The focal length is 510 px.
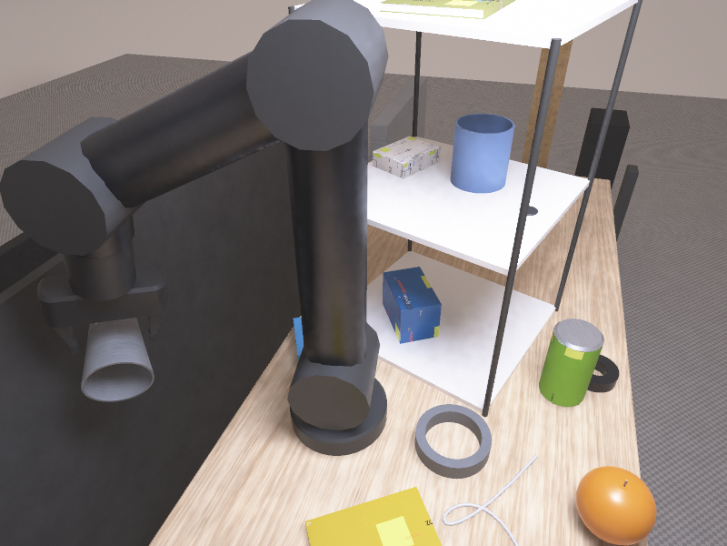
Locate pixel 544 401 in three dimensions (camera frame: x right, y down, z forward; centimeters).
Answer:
(27.1, 19.2, 76.4)

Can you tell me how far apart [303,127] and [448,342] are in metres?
0.521

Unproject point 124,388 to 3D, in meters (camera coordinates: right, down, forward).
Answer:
(-0.345, 0.167, 0.741)

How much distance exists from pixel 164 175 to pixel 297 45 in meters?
0.187

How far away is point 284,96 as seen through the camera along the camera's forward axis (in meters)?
0.421

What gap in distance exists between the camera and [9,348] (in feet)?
2.245

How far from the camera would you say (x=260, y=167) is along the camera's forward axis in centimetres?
123.8

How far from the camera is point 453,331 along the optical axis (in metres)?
0.877

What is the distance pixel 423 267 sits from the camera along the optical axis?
103.1 centimetres

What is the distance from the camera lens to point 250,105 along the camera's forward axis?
0.444 metres

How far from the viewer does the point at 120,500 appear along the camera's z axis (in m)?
0.959

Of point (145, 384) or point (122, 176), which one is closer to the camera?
point (122, 176)

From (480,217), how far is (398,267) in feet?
1.163

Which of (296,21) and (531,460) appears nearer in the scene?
(296,21)

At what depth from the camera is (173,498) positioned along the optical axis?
1130 mm

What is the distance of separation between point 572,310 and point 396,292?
1.098 ft

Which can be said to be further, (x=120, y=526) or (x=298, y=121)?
(x=120, y=526)
